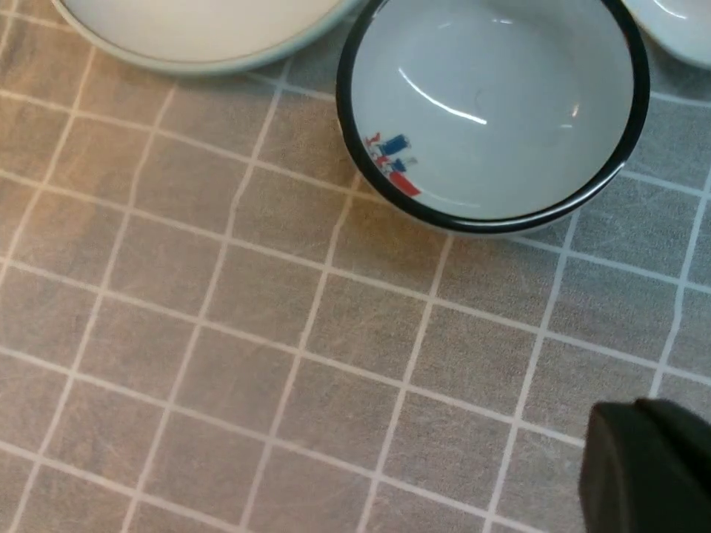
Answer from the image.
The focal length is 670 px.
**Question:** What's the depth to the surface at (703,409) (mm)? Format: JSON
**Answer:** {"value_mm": 265}

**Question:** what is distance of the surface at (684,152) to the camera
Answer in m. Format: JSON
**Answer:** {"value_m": 0.282}

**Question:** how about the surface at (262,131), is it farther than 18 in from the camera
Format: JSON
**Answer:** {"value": false}

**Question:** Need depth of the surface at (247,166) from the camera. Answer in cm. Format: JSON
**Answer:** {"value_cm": 31.1}

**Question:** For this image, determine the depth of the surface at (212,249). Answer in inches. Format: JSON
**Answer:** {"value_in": 12.1}

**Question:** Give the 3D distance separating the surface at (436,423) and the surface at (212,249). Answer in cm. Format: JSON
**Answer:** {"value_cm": 12.5}

